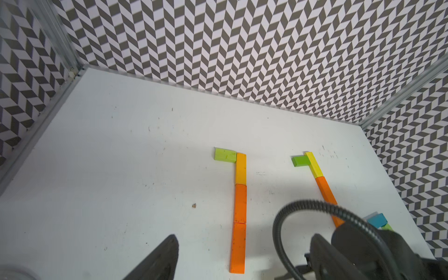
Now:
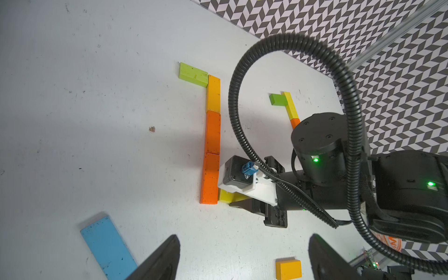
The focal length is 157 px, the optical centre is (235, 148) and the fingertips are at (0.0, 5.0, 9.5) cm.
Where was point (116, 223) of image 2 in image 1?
out of view
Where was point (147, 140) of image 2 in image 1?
[190, 215]
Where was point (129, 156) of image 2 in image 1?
[177, 231]
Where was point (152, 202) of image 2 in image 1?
[191, 271]
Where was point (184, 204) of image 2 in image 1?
[216, 272]
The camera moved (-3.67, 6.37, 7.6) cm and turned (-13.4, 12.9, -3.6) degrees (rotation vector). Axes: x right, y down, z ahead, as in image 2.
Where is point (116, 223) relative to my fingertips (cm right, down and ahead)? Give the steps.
Match in image 1: out of view, so can't triangulate
Depth by eye ~ 21.6 cm
Right of the camera ~ -16.6 cm
Down from the camera ~ 9.8 cm
Offset = (right, down, depth) - fingertips = (-16.6, 9.8, 21.6) - (0.0, 5.0, 9.5) = (-16.6, 4.8, 12.1) cm
If I closed now, would that point be between the fingertips? no
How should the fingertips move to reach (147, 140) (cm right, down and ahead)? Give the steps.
Match in image 1: (190, 215)
Lens distortion: small, but non-square pixels can throw off triangulation
Depth by eye ~ 26.7 cm
Right of the camera ~ -15.2 cm
Down from the camera ~ -1.3 cm
Offset = (right, down, depth) - fingertips = (-15.2, -1.3, 26.7) - (0.0, 5.0, 9.5) = (-15.2, -6.3, 17.2) cm
If I closed now, would that point be between the fingertips? no
